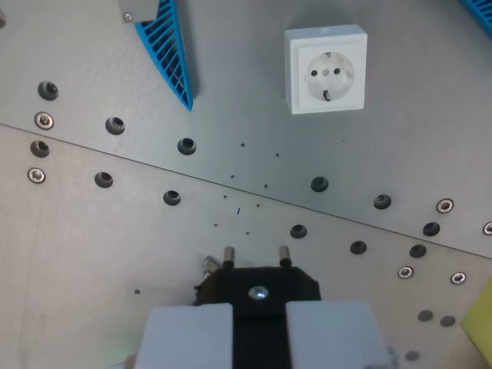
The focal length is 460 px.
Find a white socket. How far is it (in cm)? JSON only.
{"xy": [325, 57], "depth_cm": 38.3}
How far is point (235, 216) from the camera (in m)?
0.497
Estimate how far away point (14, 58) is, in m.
0.423
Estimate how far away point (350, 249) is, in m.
0.517
